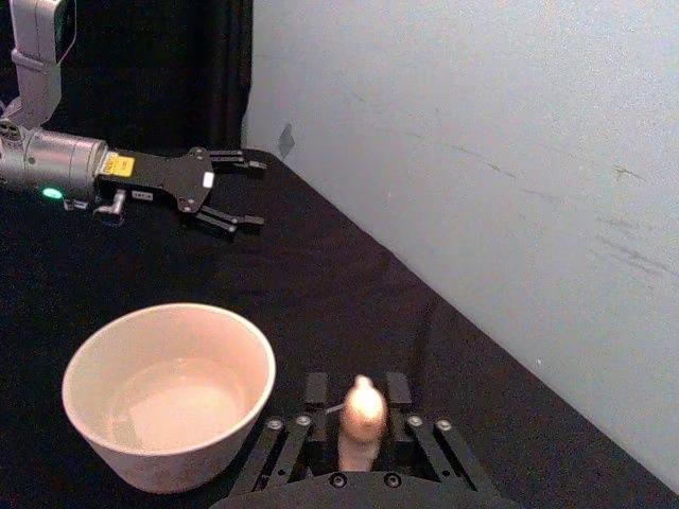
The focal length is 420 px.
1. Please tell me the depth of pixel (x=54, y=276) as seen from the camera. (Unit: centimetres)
Its depth is about 44.0 centimetres.
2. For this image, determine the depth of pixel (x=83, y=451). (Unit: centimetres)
Approximately 29.0 centimetres.
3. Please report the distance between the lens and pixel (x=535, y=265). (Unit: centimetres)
It's about 43.0 centimetres away.
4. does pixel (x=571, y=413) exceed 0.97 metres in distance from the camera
no
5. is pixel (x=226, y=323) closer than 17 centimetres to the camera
no
